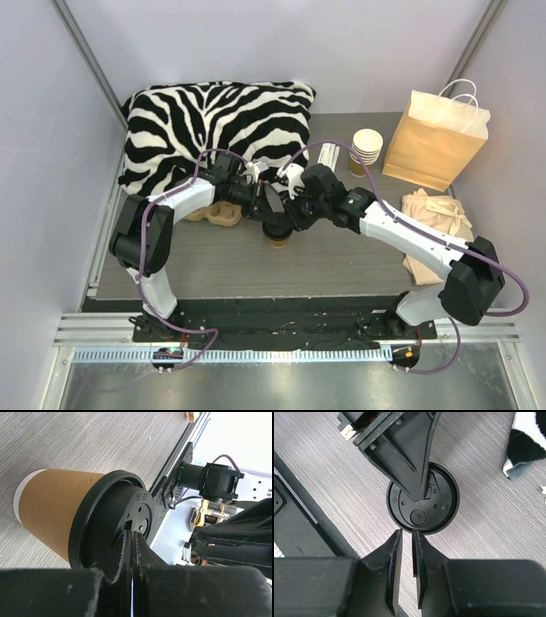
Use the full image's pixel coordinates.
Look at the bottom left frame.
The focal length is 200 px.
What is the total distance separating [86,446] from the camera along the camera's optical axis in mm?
224

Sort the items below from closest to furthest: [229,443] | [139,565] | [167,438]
[139,565], [167,438], [229,443]

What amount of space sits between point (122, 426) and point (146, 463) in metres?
0.107

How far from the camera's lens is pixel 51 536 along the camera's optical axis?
0.138 metres

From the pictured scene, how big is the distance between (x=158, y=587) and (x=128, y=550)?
69 mm

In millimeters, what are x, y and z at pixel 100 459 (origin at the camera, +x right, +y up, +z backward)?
(-46, 69, -251)

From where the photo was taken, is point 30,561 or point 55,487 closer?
point 55,487

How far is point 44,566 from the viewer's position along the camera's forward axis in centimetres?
22.3

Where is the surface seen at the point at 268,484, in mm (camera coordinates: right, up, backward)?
(282, 63, -420)

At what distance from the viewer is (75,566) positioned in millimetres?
124

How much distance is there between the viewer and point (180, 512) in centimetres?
69.8

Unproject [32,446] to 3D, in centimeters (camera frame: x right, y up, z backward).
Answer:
(-9.0, 5.8, -16.9)

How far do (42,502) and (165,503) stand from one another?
381 millimetres

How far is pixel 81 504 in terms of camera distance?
0.121 m

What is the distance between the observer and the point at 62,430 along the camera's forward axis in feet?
0.625

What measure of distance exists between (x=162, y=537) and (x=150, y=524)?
41.6cm

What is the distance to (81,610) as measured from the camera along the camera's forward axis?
3.0 cm

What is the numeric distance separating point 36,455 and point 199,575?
0.603 feet

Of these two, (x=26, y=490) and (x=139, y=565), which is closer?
(x=139, y=565)

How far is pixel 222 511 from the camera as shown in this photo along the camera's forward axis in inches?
35.67

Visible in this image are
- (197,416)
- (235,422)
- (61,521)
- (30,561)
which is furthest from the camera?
(235,422)

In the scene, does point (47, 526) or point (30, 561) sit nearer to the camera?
point (47, 526)

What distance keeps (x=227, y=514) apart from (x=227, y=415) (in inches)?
16.84
